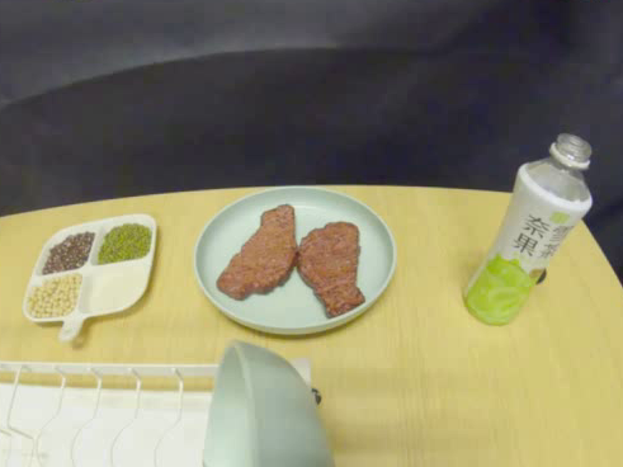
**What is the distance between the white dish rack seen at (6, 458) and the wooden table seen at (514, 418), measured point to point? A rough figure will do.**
Measured point to point, the white dish rack seen at (6, 458) and the wooden table seen at (514, 418) are 47 cm apart.

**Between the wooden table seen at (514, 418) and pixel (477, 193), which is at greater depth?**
As for the wooden table seen at (514, 418) and pixel (477, 193), the farther away is pixel (477, 193).

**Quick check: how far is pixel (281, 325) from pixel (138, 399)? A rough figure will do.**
From pixel (281, 325) to pixel (138, 399) it is 15 cm.

